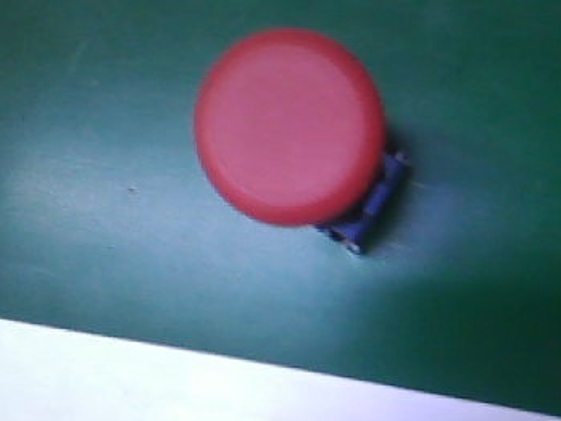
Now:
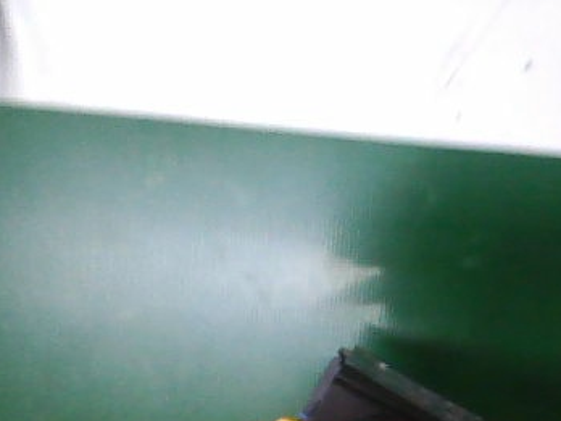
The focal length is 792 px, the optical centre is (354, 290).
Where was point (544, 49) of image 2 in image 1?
out of view
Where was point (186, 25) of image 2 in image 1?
out of view
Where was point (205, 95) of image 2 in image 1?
out of view
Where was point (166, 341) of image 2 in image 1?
hidden
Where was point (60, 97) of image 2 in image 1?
out of view
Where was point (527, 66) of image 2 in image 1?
out of view
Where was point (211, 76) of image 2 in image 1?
out of view
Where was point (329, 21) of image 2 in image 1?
out of view
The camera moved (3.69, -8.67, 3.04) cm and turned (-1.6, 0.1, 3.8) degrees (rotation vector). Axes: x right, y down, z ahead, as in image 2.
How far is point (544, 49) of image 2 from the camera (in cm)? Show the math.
Match in image 1: out of view, so can't triangulate
Estimated depth ≈ 25.7 cm
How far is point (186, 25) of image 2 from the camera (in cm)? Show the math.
Match in image 1: out of view, so can't triangulate
Estimated depth ≈ 26.5 cm
